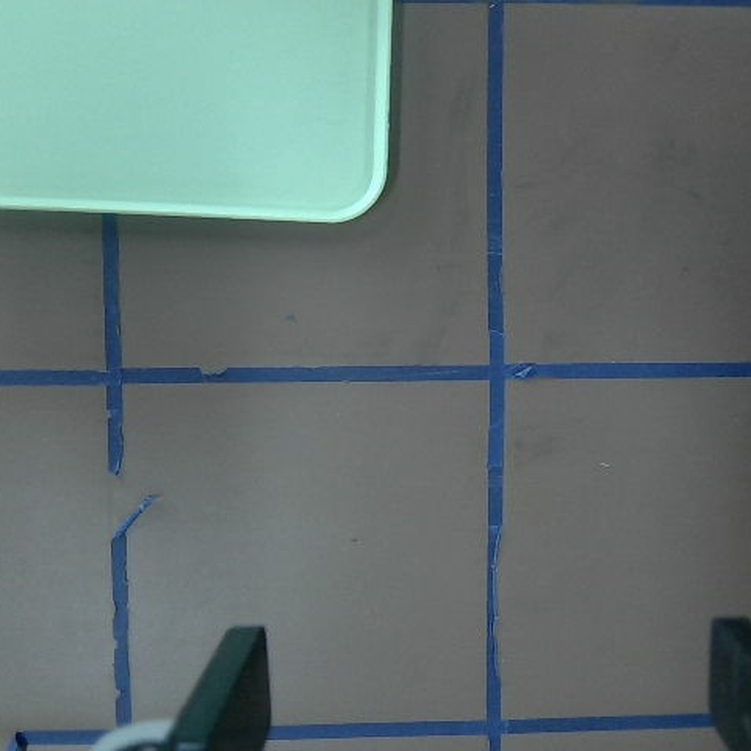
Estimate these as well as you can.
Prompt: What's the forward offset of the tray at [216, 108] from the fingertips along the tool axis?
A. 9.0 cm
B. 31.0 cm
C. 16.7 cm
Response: B

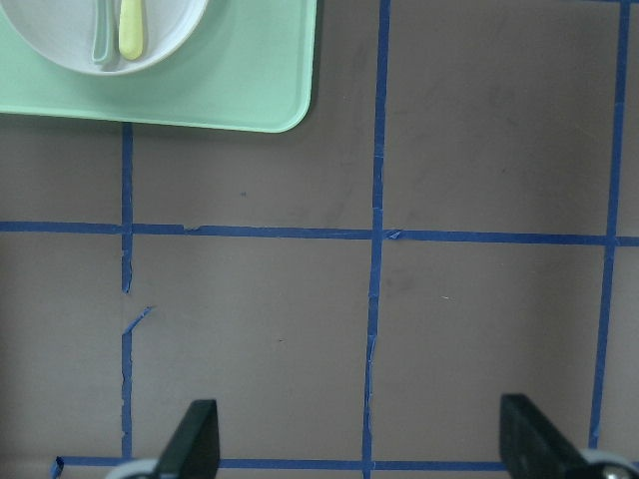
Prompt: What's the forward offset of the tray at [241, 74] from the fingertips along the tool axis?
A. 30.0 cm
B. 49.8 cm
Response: A

